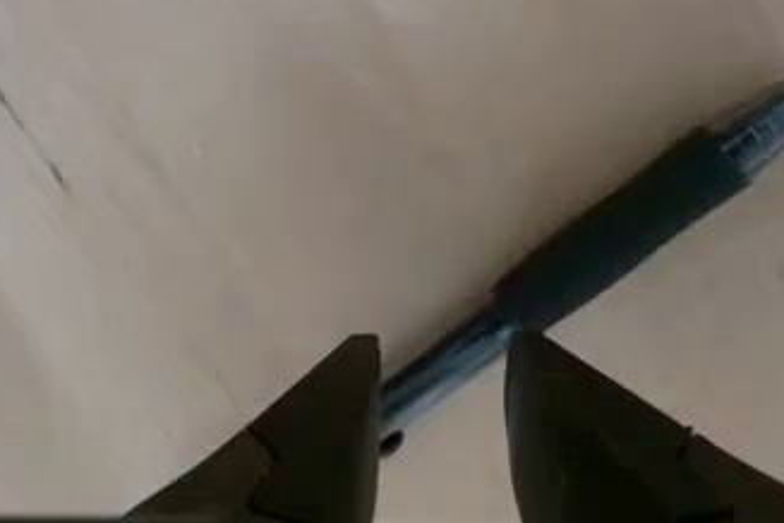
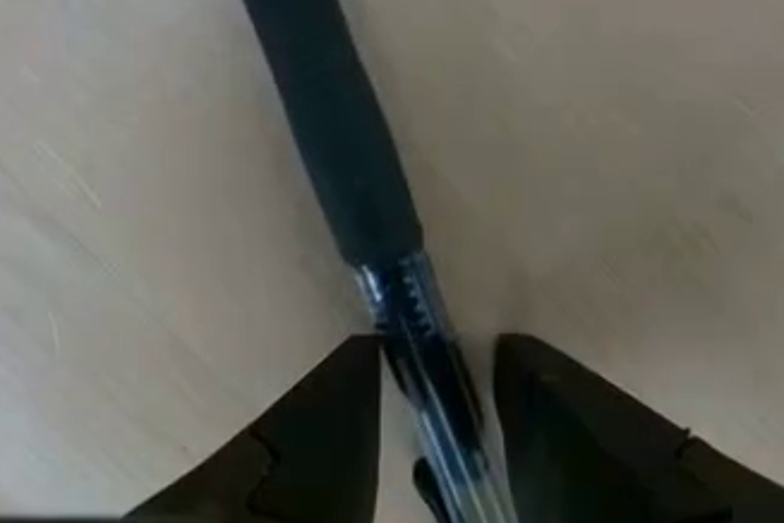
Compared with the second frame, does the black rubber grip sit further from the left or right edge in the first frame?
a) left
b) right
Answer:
a)
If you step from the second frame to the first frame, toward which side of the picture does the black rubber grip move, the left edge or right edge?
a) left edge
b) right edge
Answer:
b)
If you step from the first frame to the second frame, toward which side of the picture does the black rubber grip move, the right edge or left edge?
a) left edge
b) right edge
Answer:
a)
